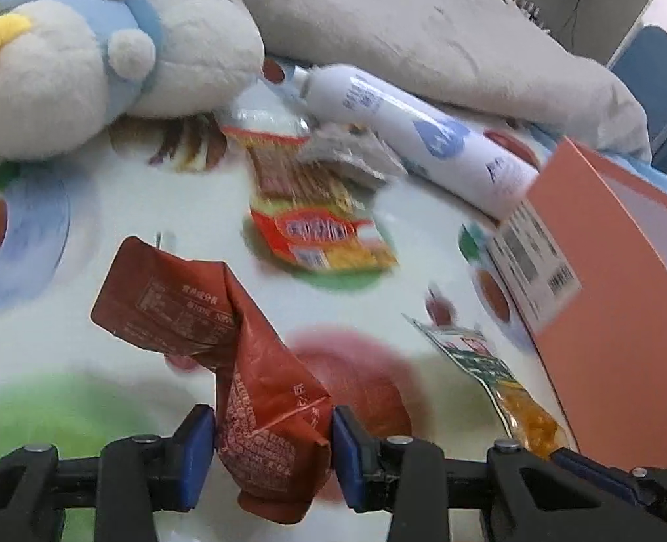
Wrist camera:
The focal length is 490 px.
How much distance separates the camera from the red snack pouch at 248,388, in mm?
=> Somewhere near 138mm.
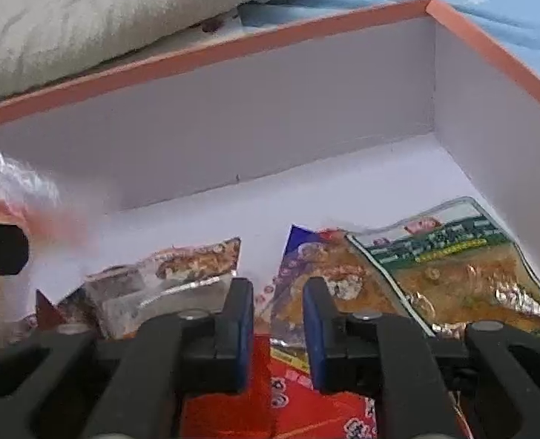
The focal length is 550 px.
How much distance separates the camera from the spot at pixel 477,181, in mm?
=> Somewhere near 359mm.
